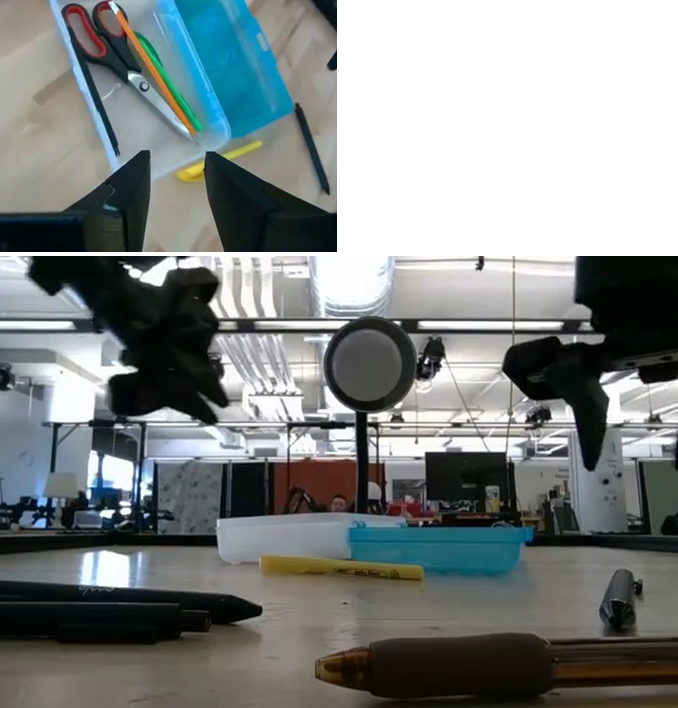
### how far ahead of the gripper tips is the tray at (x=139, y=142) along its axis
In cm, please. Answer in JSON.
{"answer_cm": 13.9}

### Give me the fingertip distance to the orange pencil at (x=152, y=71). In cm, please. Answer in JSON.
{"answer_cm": 18.0}

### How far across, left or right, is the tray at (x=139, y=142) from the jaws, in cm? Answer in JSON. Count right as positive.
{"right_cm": -2.8}

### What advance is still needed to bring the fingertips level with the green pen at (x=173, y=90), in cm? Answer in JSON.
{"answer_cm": 17.7}

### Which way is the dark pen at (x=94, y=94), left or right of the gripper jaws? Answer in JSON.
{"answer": "left"}

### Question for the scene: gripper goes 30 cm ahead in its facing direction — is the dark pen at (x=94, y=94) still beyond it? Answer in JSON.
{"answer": false}

